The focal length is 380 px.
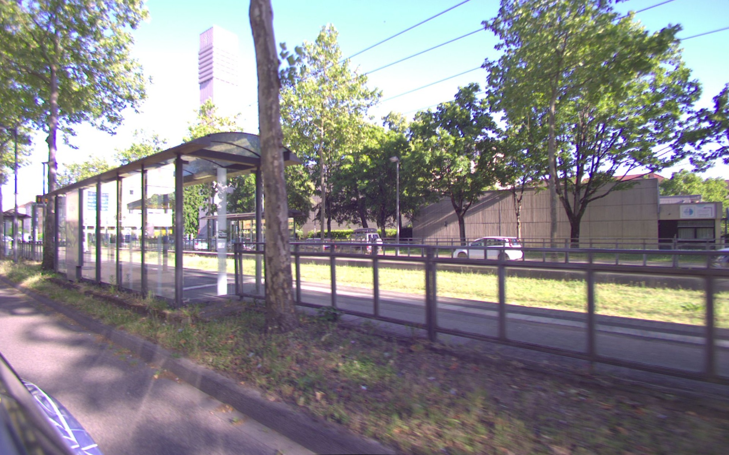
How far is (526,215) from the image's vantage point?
1435 inches

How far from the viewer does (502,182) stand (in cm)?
2962

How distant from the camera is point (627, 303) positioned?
23.5 ft

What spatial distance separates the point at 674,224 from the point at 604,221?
4.59m

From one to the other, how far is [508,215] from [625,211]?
9494mm

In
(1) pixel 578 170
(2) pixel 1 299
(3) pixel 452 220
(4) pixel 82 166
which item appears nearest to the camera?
(2) pixel 1 299

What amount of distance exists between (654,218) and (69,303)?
123 ft

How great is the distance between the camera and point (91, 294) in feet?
25.6

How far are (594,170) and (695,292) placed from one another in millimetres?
17161

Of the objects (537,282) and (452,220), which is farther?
(452,220)

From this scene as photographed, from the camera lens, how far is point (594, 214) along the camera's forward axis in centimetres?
3294

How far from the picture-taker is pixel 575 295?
8129 mm

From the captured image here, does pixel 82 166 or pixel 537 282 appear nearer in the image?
pixel 537 282

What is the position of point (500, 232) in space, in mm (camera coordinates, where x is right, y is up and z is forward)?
(12833, -540, 34292)

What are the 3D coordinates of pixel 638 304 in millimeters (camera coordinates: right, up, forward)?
(5215, -1419, 7061)

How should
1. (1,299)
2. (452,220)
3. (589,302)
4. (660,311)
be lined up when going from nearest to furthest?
(660,311) < (589,302) < (1,299) < (452,220)

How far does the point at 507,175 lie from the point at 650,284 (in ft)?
71.7

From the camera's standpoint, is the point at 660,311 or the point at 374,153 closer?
the point at 660,311

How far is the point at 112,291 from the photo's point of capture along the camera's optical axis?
7.83 m

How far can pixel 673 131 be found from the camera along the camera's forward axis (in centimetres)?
2417

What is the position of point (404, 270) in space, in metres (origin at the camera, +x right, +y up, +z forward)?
(1.74, -1.62, 14.29)

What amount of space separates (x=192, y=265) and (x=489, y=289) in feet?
49.0

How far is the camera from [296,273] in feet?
46.7
